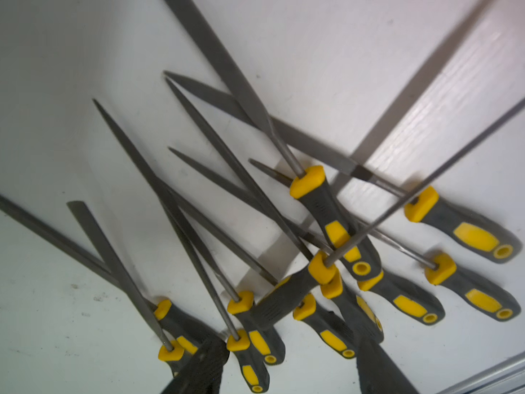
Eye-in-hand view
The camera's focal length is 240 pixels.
- What would it take, sideways and vertically, for the arm to point at the black-and-yellow handle at pixel [475, 232]?
A) right by 0.09 meters / up by 0.03 meters B) left by 0.09 meters / up by 0.03 meters C) left by 0.09 meters / down by 0.03 meters D) right by 0.09 meters / down by 0.03 meters
- A
- How far ahead of the fingertips, in the direction they point, is the black-and-yellow handle at pixel [475, 232]?
A) 0.10 meters B) 0.06 meters C) 0.03 meters D) 0.02 meters
- C
